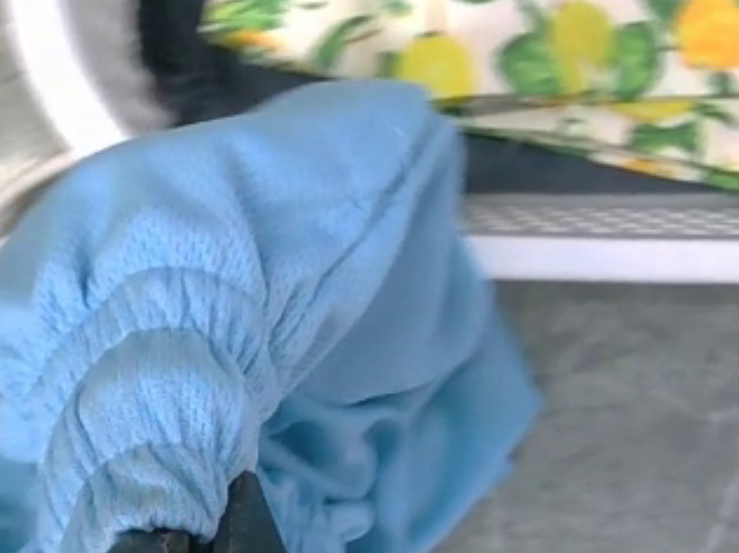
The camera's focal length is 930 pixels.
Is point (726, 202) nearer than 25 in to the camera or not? yep
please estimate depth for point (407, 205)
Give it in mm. Maybe 174 mm.
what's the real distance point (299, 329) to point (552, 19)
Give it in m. About 0.146 m.
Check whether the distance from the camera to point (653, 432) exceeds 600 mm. nope
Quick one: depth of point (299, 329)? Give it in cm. Somewhere near 15.7 cm.
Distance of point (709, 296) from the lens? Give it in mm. It's about 314 mm away.
